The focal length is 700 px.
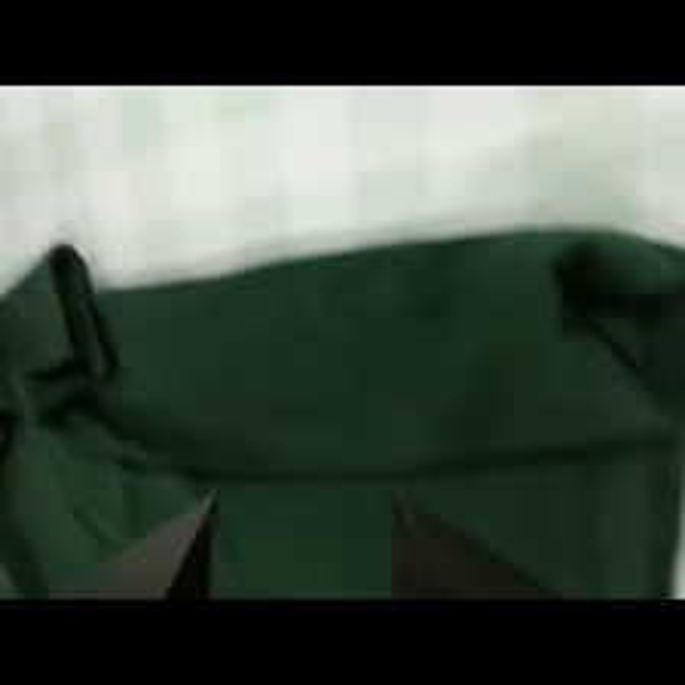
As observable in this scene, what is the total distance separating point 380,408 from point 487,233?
0.091 m

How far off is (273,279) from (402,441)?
0.349 ft

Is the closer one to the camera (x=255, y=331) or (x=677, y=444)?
(x=677, y=444)

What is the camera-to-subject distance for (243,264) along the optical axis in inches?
14.80

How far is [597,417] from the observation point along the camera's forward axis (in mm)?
273

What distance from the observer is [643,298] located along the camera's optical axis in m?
0.253

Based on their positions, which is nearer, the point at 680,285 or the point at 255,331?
the point at 680,285

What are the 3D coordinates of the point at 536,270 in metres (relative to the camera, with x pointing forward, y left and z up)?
(0.274, -0.094, 0.043)

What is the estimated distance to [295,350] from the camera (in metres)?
0.346

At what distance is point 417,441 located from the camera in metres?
0.315

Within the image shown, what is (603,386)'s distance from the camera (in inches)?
10.64

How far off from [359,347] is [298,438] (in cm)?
5.6

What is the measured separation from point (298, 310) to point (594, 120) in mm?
152

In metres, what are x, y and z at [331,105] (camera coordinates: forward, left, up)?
(0.320, -0.016, 0.125)

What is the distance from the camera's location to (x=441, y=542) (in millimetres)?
160

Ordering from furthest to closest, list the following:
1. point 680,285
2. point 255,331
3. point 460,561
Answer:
point 255,331 > point 680,285 > point 460,561

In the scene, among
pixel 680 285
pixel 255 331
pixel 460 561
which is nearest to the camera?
pixel 460 561

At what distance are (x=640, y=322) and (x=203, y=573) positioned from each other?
18.3cm

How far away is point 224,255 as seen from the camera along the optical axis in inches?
15.04

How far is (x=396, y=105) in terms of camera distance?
0.984 ft

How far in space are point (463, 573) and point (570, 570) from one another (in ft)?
0.555

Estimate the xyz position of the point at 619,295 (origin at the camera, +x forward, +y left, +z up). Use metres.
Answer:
(0.259, -0.119, 0.032)

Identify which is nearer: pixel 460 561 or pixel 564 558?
pixel 460 561
